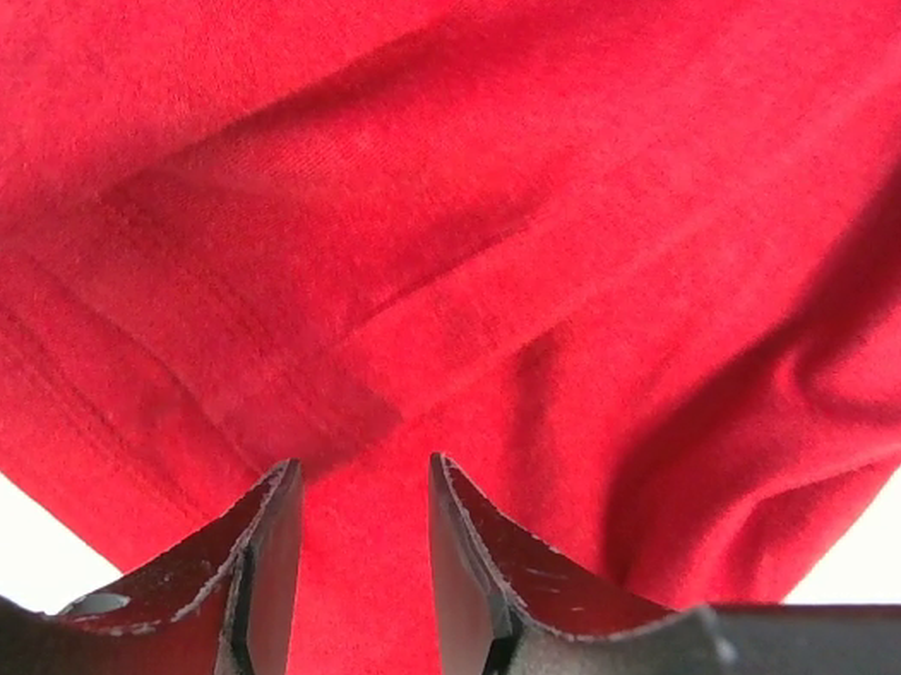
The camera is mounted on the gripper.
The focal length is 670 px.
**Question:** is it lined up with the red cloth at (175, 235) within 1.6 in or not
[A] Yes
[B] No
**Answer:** [B] No

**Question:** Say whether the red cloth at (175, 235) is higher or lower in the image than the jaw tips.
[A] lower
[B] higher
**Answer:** [B] higher

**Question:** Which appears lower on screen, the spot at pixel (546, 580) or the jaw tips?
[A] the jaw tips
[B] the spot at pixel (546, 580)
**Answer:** [B] the spot at pixel (546, 580)

